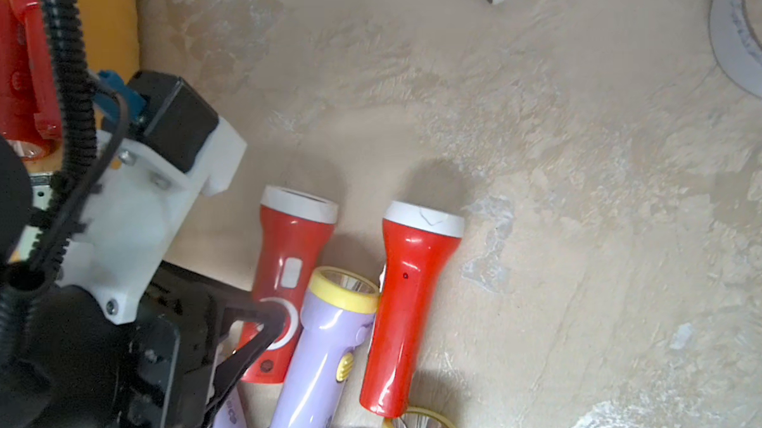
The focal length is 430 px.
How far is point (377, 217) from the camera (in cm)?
29.1
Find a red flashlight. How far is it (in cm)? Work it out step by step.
Position in the image: (424, 232)
Edges: (364, 407), (428, 209)
Apparent size = sqrt((428 - 364)^2 + (407 - 209)^2) = 208 px
Actual size: about 11.6 cm
Distance = focal length * actual size / apparent size = 430 * 11.6 / 208 = 24.0 cm
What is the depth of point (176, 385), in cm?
17.2
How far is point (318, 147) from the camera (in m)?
0.303
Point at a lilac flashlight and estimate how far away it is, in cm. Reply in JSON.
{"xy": [344, 295], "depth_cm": 24.9}
